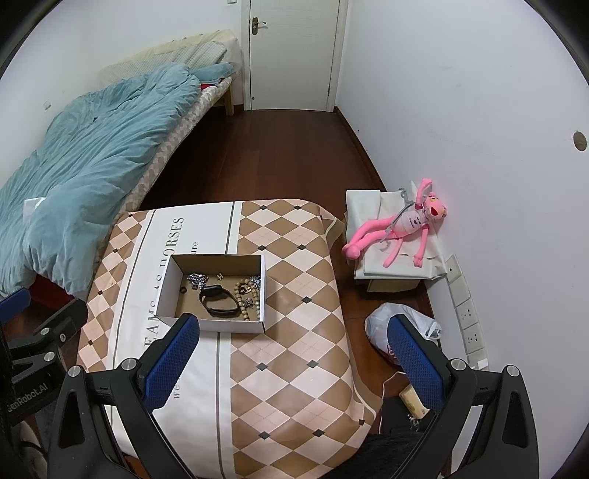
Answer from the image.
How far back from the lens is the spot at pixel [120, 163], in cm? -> 50.6
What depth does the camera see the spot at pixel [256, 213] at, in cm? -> 53.5
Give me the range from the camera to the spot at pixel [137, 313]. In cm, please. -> 36.7
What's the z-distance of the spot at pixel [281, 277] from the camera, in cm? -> 44.0
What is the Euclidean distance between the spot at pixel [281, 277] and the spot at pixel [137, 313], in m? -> 0.308
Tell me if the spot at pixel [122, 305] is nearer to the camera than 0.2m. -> no
